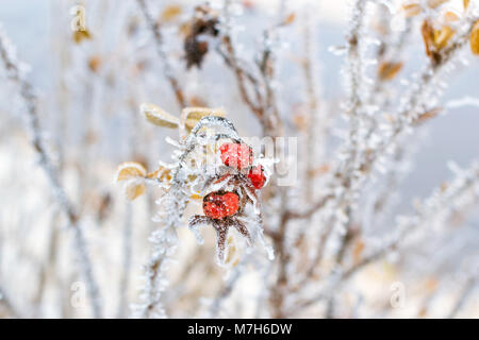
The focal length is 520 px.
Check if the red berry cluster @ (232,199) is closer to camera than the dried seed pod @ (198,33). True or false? true
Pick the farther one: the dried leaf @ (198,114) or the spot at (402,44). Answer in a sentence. Comparing the dried leaf @ (198,114) with the spot at (402,44), the object at greater depth is the spot at (402,44).
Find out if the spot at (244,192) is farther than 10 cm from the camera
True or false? true
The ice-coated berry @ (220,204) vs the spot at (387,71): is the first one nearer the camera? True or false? true
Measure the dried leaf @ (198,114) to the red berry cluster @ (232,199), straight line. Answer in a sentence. The red berry cluster @ (232,199) lies at a distance from the dried leaf @ (198,114) of about 5.3 cm.
